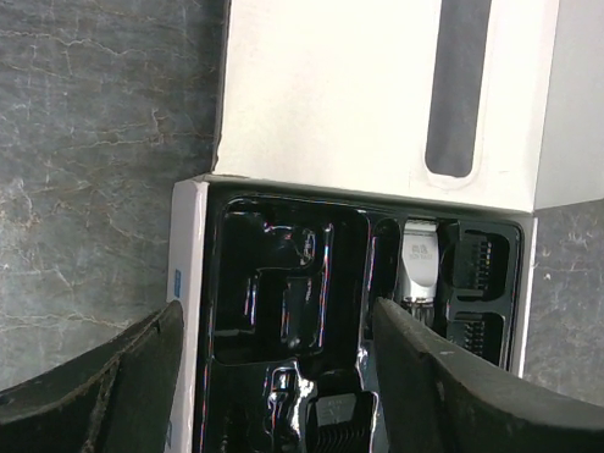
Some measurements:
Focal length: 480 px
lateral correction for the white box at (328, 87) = right
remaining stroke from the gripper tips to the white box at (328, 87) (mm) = 164
